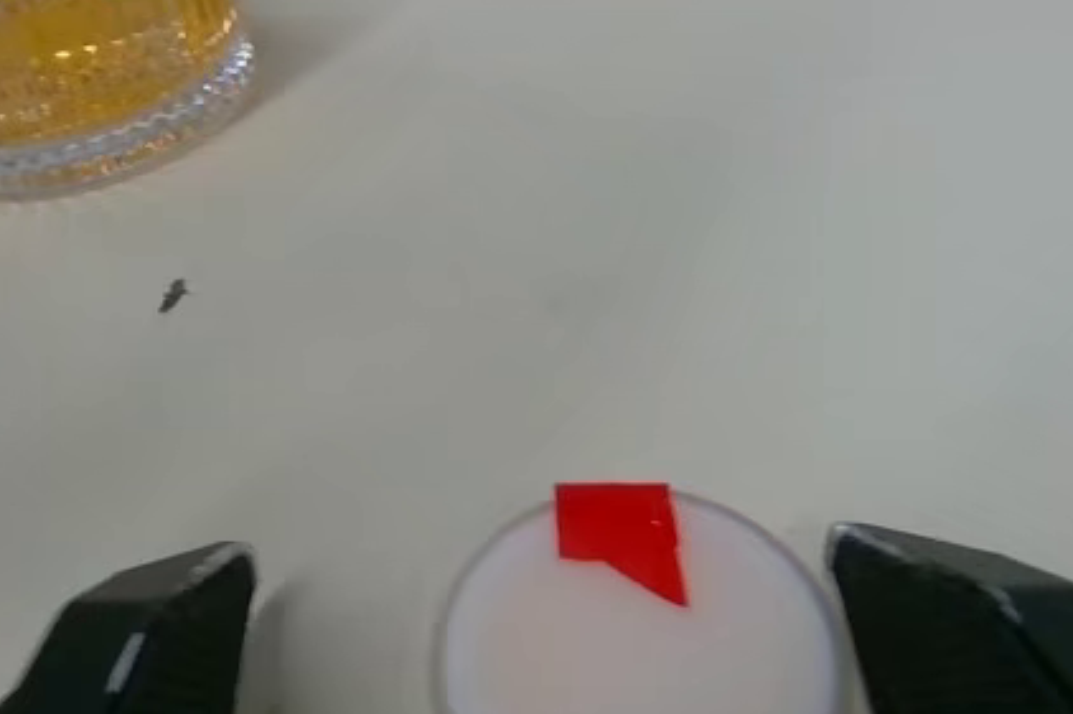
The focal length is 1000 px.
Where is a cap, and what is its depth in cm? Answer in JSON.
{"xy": [639, 682], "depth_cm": 9.1}
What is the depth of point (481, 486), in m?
0.115
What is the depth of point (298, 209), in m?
0.158
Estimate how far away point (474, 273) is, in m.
0.142
